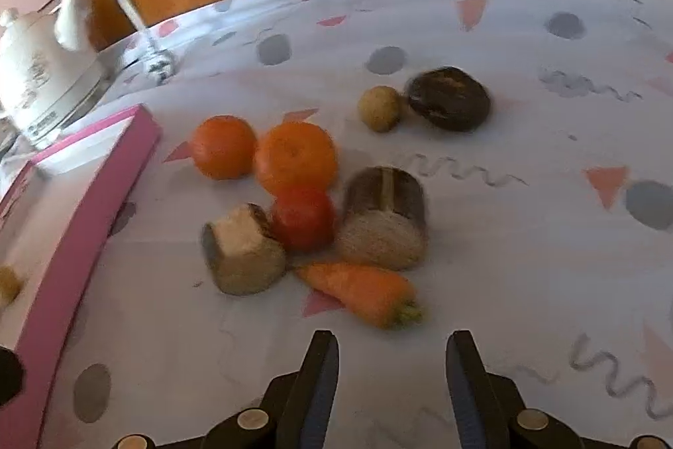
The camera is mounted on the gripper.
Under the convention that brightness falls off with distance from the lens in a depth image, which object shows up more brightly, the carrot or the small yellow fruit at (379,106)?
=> the carrot
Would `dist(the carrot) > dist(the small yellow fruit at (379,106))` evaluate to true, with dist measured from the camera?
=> no
